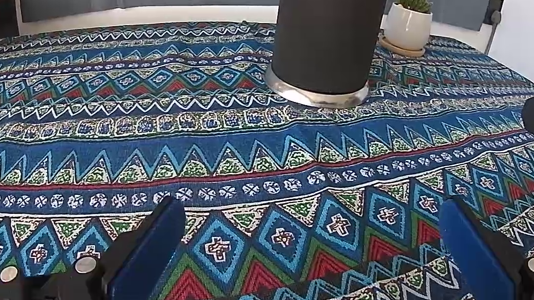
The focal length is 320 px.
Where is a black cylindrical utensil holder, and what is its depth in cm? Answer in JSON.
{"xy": [332, 17], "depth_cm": 27.0}
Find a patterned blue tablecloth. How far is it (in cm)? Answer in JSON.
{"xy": [158, 145], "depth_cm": 21.6}
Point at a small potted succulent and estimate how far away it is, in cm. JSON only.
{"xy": [409, 17], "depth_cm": 47.4}
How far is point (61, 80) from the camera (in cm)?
26.7
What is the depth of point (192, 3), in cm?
55.7
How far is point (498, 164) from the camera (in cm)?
25.7
